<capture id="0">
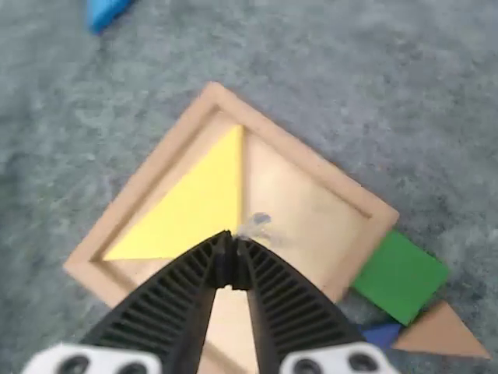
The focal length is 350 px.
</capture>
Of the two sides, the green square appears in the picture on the right.
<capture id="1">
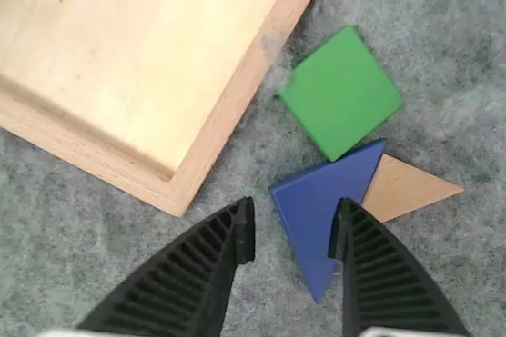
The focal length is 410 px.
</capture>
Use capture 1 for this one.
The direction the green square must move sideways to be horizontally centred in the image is left.
